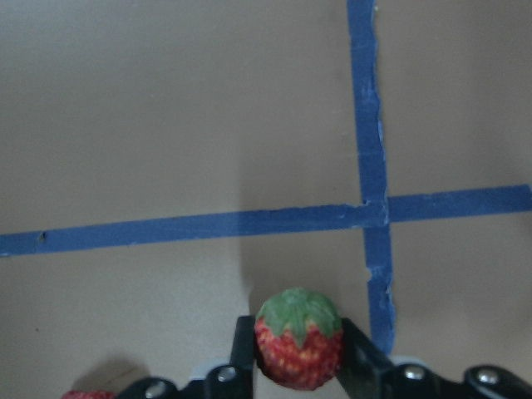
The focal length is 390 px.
[request] Should the gripper go up or down in the onboard camera view so it's aimed squarely at the strawberry near x=298, y=324?
[reply] Up.
